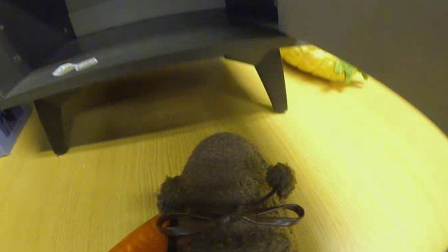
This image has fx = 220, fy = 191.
Query: Work out how far the point at column 165, row 94 is from the camera's viewpoint.
Result: 33.6 cm.
Query: Work out how far the point at column 347, row 188 is from the camera's viewpoint.
Result: 18.9 cm.
Query: Work out how far the worktop seen at column 368, row 184 is from the camera's viewpoint.
Result: 18.8 cm.
